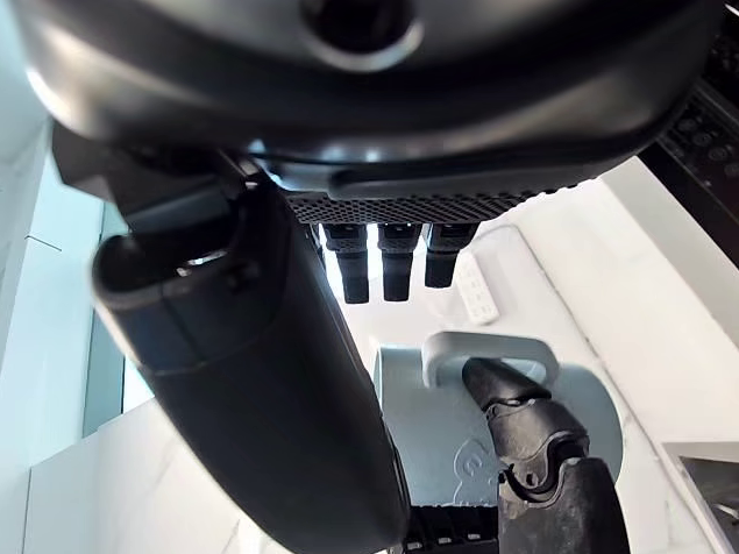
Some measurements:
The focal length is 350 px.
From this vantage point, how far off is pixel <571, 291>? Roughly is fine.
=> 69 cm
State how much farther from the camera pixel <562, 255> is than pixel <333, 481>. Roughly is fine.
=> 65 cm
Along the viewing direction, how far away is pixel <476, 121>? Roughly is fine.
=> 5 cm
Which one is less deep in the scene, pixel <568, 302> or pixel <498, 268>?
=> pixel <568, 302>
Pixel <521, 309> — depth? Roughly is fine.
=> 76 cm
